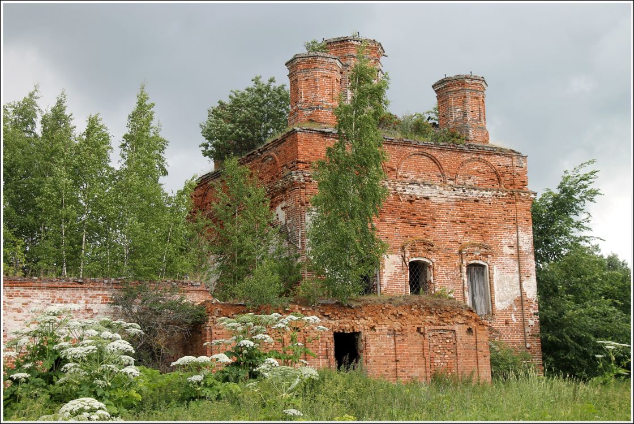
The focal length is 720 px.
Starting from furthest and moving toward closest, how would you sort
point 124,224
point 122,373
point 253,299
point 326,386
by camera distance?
point 124,224 > point 253,299 > point 326,386 > point 122,373

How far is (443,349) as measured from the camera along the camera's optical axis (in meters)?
17.7

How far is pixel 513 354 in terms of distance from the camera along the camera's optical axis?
2045 cm

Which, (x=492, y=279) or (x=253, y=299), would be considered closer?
(x=253, y=299)

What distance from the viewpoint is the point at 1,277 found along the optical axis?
9.77 meters

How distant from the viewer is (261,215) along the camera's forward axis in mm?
19359

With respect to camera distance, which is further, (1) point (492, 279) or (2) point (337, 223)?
(1) point (492, 279)

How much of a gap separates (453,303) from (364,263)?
275 centimetres

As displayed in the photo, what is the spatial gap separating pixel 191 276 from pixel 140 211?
2223 millimetres

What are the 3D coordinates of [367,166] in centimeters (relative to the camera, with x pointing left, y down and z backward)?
(-127, -114, -1792)

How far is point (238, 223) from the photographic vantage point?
63.9 feet

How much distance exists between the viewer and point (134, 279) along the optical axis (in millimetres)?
15523

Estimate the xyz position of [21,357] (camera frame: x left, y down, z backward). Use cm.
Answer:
(440, 217, -1068)

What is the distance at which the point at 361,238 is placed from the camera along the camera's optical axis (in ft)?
57.1

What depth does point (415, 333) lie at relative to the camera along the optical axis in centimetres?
1733

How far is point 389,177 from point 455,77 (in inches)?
206

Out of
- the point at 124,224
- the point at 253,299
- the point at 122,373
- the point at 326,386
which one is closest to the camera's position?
the point at 122,373

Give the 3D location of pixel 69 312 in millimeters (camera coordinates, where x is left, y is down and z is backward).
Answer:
(3892, 1592, -11289)

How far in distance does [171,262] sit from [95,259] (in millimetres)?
1966

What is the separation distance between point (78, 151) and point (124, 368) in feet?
39.0

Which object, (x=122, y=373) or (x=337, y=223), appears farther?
(x=337, y=223)

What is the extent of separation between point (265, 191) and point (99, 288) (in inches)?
255

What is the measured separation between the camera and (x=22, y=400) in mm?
9977
